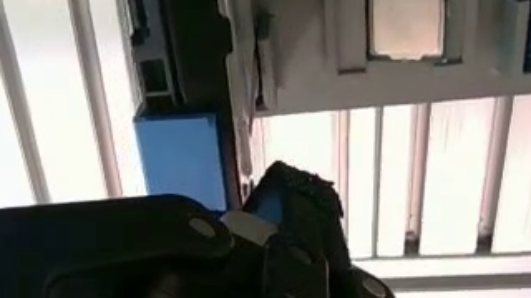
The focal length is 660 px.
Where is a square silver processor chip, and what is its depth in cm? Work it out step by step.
Position in the image: (409, 9)
Opposite edges: (370, 20), (443, 20)
Span in the image = 443 − 370 = 73 px
Actual span ≈ 3.1 cm
Depth = focal length × actual span / span in the image = 660 × 3.1 / 73 = 28.0 cm
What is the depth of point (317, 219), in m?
0.144
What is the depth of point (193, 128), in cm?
16.2
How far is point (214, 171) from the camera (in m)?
0.167
